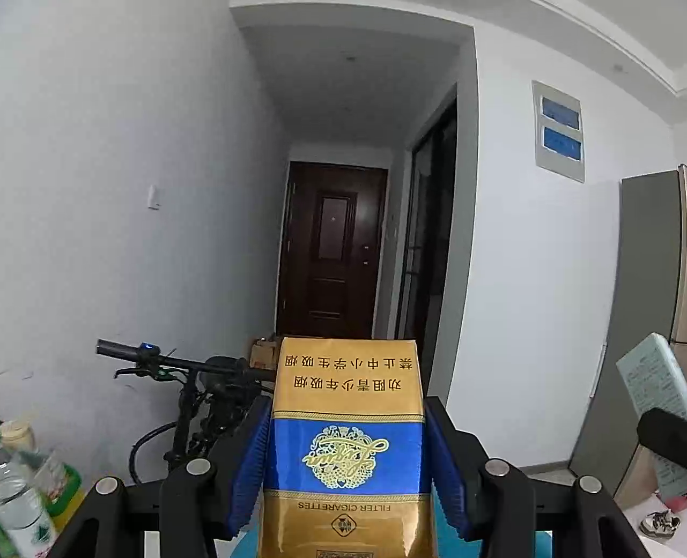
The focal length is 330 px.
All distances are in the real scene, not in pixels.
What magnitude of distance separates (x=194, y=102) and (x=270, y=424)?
1533 millimetres

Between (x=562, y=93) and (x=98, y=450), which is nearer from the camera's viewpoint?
(x=98, y=450)

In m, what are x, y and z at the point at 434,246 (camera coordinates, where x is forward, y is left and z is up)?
(2.238, -0.629, 0.232)

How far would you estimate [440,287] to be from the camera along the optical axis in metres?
2.077

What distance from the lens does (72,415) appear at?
1.985 ft

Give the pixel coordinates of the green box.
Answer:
(656, 385)

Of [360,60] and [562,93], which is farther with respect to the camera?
[360,60]

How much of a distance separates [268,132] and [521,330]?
98.34 inches

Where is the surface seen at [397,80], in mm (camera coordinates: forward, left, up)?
(2083, -385, 1474)

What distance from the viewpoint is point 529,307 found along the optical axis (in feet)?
4.439

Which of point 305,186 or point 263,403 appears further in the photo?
point 305,186

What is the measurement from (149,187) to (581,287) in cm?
193.9

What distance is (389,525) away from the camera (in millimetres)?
75

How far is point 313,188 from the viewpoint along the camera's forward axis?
396.3 centimetres

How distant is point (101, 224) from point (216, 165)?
99.0 cm

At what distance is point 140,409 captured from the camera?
0.985 meters

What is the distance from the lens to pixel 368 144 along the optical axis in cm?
377.1

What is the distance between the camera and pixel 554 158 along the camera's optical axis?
4.223 feet
